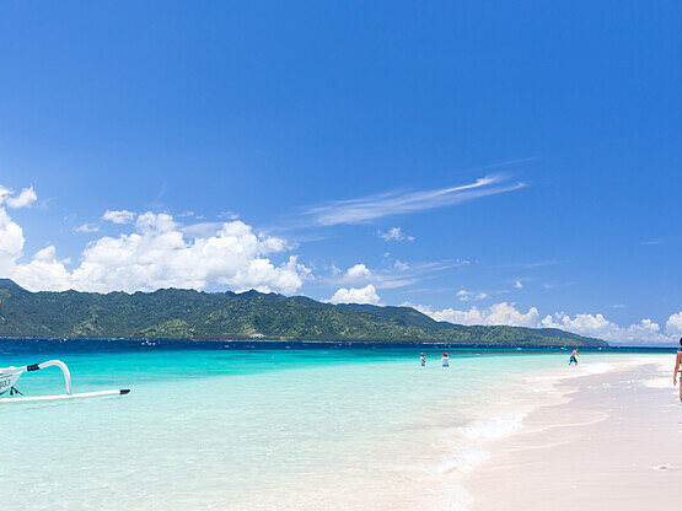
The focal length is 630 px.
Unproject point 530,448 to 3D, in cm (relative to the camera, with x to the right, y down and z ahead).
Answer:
(419, 427, 1439)

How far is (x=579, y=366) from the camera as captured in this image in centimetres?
6775

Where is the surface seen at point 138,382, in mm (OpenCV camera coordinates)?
(-13765, 8541, 43176)

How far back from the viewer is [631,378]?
42.9 meters

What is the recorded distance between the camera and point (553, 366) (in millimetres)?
70064

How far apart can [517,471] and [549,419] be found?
931cm

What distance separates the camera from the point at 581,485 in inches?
399

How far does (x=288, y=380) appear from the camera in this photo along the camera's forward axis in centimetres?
4557

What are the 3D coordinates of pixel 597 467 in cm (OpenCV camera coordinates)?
(457, 376, 1161)

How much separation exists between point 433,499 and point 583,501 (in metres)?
2.14

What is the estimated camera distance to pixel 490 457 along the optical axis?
44.3 feet

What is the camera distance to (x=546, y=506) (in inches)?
352

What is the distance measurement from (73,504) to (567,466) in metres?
8.53

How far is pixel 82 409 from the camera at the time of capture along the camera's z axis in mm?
25890

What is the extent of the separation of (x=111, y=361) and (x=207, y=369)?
60.1 feet

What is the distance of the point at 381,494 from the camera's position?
1025cm

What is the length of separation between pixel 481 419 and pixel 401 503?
11559 millimetres

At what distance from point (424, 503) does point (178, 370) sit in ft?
178
